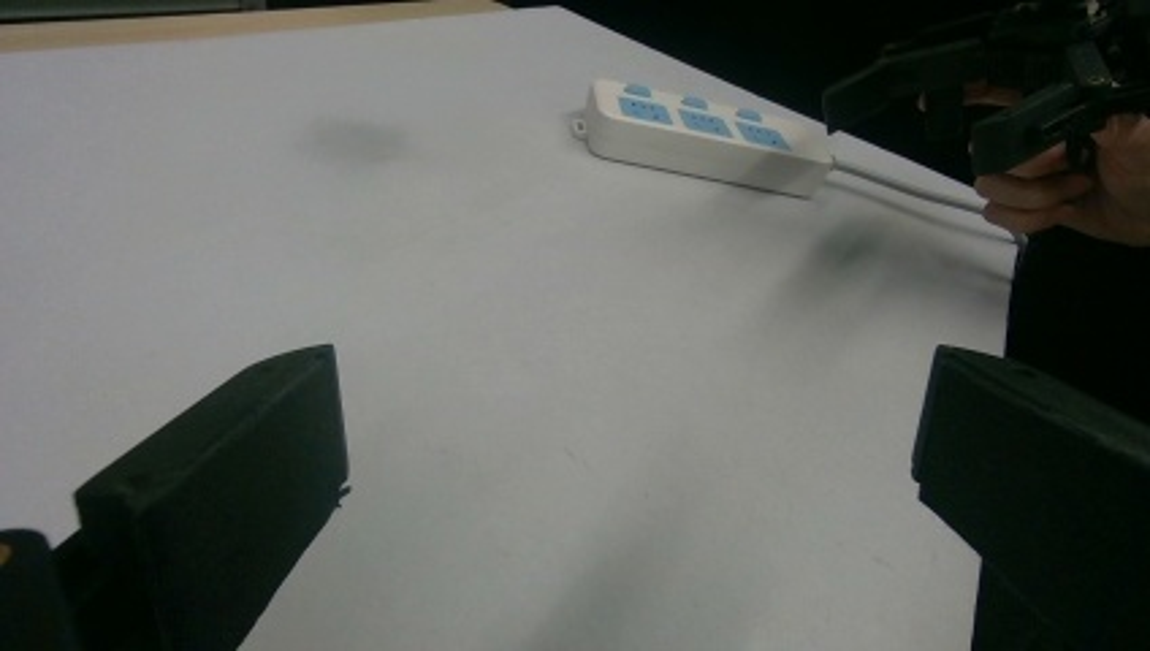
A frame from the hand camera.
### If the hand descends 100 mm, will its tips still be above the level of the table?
no

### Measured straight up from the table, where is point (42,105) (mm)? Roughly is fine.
0 mm

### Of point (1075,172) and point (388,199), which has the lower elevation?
point (388,199)

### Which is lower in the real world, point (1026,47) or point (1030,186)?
point (1030,186)

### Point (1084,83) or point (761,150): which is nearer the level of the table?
point (761,150)

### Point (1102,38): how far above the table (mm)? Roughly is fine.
141 mm

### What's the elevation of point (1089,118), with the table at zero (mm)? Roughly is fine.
118 mm

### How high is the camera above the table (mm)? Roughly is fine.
164 mm

